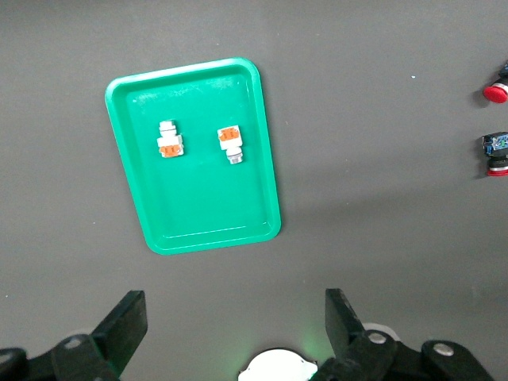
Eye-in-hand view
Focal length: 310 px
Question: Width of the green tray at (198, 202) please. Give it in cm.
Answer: 26.2 centimeters

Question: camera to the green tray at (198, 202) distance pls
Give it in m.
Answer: 0.596 meters

